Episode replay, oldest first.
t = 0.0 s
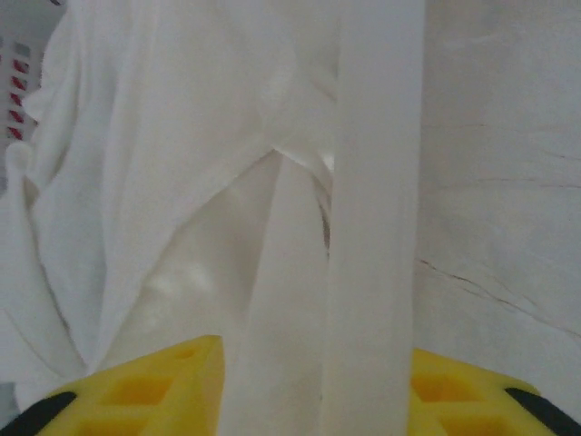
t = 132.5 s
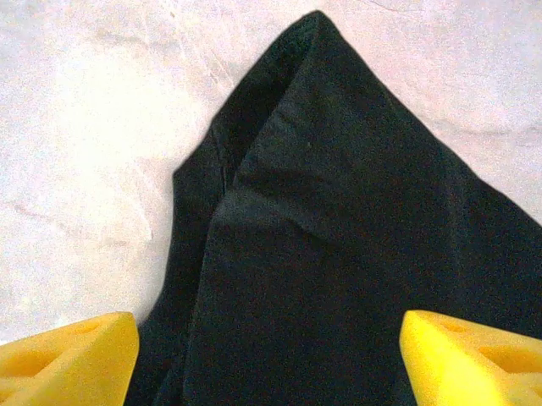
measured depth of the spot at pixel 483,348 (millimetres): 69
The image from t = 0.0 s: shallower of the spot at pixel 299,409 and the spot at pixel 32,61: spot at pixel 299,409
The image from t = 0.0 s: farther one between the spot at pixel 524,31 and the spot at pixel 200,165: spot at pixel 200,165
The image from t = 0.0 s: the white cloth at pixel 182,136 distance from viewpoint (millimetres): 189
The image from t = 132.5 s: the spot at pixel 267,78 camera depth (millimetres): 160
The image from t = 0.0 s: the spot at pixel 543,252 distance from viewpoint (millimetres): 133
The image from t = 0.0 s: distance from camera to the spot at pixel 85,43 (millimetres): 209
